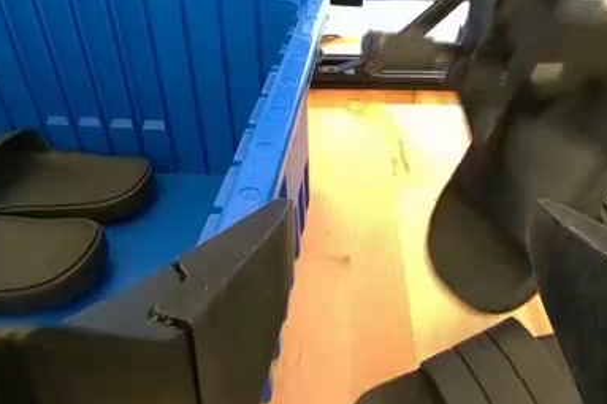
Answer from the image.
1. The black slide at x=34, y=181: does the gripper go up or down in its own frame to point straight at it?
down
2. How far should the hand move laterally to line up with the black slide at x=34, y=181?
26 cm to the left
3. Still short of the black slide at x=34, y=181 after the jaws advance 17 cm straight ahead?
yes
